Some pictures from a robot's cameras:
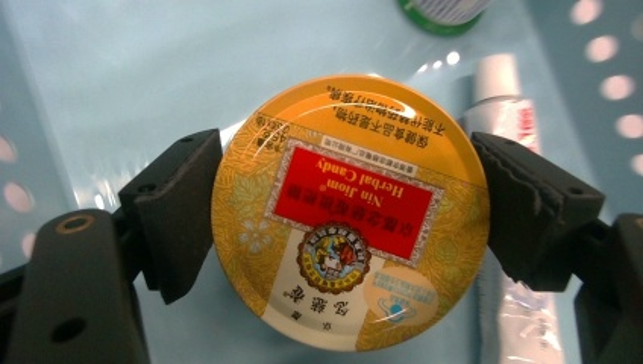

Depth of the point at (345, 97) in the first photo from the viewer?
74 mm
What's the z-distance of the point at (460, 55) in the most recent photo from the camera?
132 mm
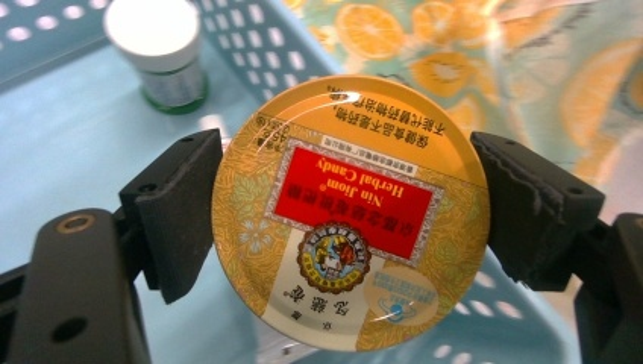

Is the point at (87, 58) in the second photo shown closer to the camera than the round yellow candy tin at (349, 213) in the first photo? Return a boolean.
false
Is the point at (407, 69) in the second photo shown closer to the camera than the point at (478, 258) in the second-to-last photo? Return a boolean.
false
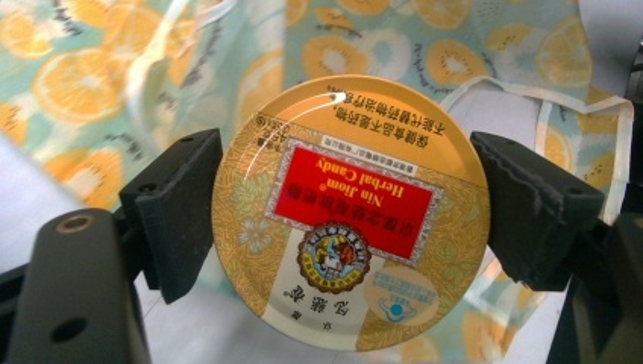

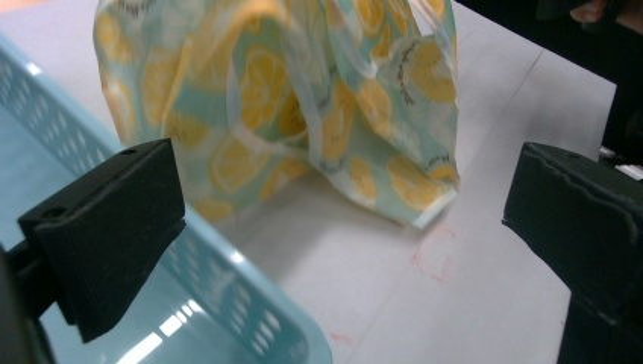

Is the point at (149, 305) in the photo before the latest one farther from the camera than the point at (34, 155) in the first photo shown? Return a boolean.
true
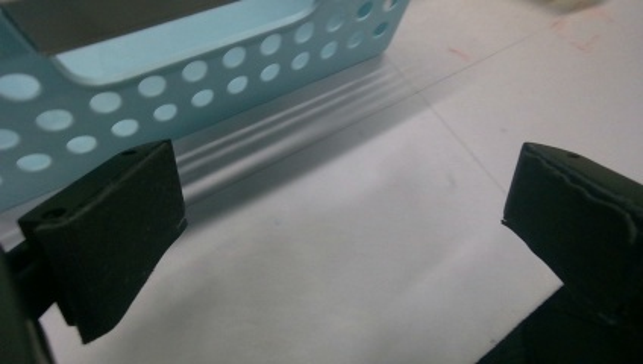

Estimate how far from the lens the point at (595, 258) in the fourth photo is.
60 mm
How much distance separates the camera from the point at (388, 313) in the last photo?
121 mm
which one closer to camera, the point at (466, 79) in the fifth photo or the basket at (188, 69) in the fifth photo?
the basket at (188, 69) in the fifth photo
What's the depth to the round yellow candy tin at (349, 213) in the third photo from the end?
75 mm
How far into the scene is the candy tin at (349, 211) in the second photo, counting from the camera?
74 mm
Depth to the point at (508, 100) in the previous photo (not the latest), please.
371 mm
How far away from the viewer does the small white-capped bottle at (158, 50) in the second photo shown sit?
148 mm
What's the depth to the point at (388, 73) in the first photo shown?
127 mm
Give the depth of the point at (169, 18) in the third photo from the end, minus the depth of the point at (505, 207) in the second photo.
143 mm
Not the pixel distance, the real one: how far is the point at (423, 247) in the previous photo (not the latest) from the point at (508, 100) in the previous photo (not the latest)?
241 mm
